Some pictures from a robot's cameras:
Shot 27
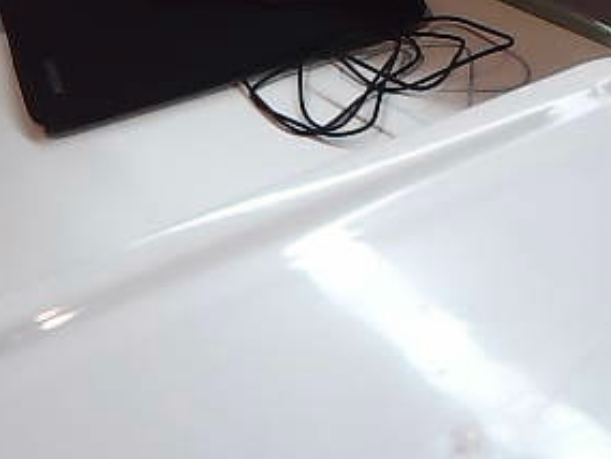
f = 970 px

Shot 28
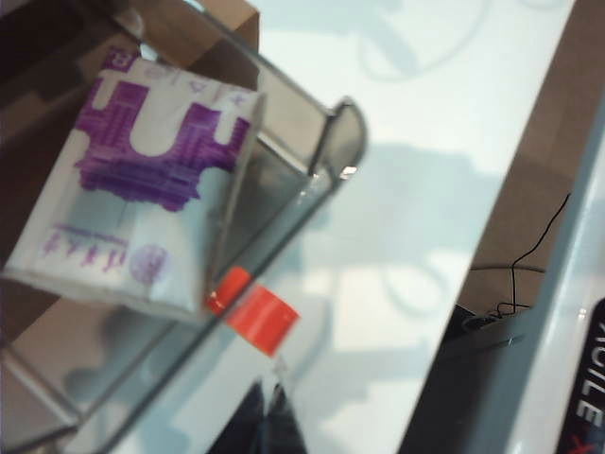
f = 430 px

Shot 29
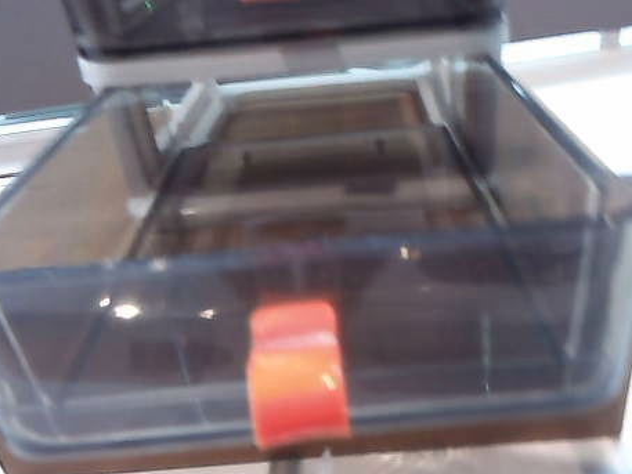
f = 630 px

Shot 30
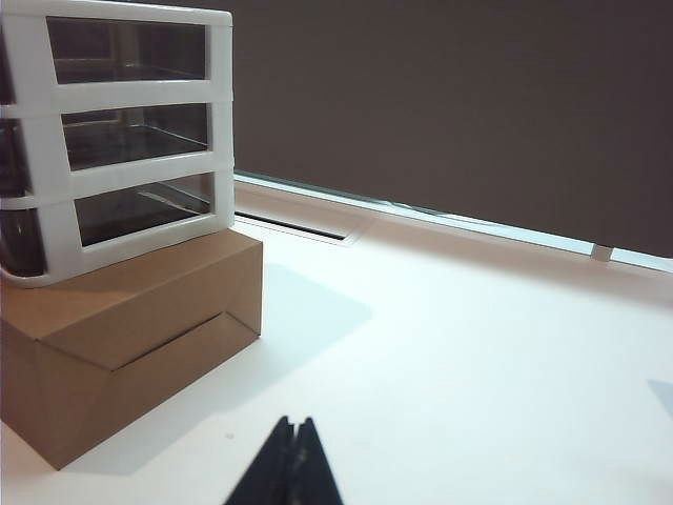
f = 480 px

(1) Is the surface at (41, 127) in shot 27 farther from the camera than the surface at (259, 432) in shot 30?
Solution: yes
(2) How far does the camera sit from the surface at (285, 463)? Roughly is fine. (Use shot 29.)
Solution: 10 in
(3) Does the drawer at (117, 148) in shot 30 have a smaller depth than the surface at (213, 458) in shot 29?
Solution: no
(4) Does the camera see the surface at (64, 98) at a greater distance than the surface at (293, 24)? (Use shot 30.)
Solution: no
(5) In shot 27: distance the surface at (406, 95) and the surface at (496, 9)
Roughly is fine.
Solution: 5 in
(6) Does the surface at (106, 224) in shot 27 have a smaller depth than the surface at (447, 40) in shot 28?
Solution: no
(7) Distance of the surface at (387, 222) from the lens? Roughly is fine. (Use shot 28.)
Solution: 11 in
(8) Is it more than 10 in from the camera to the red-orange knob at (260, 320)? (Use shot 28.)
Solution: no
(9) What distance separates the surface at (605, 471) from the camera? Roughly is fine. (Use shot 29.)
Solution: 9 in
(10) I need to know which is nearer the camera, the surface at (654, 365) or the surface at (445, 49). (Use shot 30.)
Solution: the surface at (654, 365)
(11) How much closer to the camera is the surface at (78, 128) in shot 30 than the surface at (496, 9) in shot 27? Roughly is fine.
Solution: 17 in
